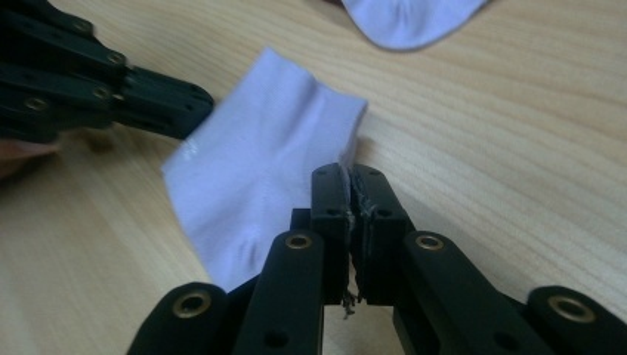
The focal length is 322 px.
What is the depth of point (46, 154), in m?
0.202
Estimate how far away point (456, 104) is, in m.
0.142
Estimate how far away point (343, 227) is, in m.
0.076
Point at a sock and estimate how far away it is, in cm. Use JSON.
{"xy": [259, 171], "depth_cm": 12.5}
